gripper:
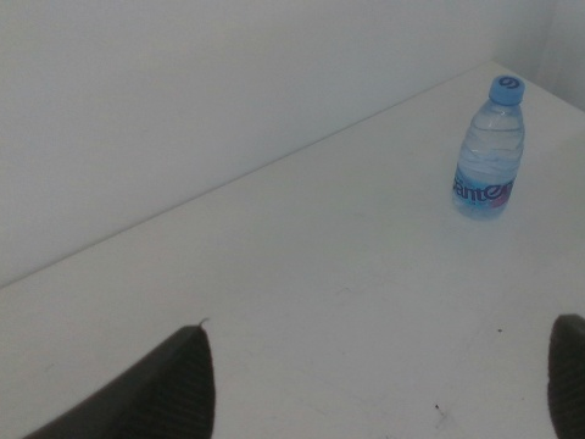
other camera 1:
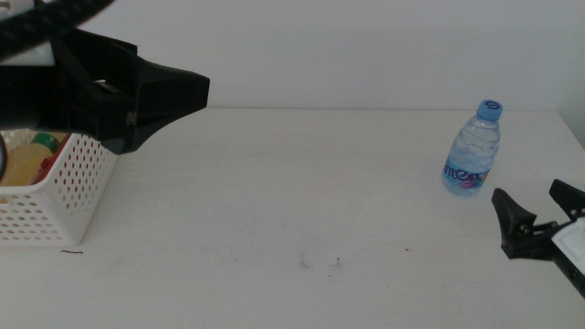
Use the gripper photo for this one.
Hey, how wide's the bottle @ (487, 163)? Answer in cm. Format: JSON {"result_cm": 5.9}
